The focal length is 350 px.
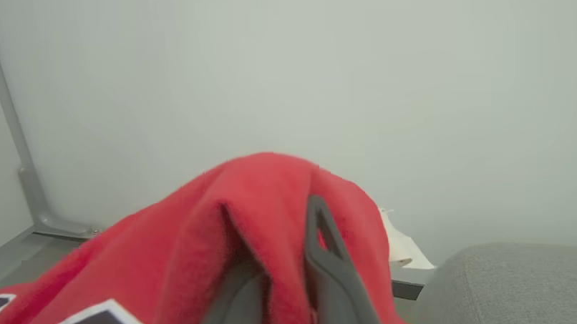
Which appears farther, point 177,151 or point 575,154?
point 177,151

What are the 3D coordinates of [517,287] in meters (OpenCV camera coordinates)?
(0.240, 0.130, 0.357)

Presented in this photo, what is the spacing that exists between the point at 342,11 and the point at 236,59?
0.209m

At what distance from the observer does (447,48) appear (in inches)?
24.22

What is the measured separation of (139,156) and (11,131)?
357mm

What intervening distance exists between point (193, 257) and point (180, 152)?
0.772 meters

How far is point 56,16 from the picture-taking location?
782mm

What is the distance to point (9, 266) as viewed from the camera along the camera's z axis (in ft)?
2.787

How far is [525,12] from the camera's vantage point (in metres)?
0.572

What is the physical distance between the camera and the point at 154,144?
2.699 feet

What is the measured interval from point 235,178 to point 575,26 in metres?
0.672

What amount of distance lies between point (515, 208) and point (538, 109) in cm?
18.6

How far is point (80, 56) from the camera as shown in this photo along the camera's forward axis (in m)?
0.797

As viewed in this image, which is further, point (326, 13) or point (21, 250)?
point (21, 250)

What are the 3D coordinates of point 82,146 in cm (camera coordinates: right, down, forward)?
(-51.1, -3.8, 87.7)

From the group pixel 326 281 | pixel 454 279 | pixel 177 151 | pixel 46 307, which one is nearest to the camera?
pixel 326 281

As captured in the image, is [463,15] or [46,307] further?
[463,15]

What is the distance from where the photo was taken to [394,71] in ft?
2.126

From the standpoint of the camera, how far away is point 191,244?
7.8 centimetres

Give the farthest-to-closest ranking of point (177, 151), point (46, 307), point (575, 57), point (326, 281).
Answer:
point (177, 151)
point (575, 57)
point (46, 307)
point (326, 281)

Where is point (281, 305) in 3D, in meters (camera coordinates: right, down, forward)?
(-0.001, 0.031, 0.072)

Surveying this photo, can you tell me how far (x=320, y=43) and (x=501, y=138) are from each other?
0.355 meters

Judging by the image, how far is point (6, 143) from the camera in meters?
0.870
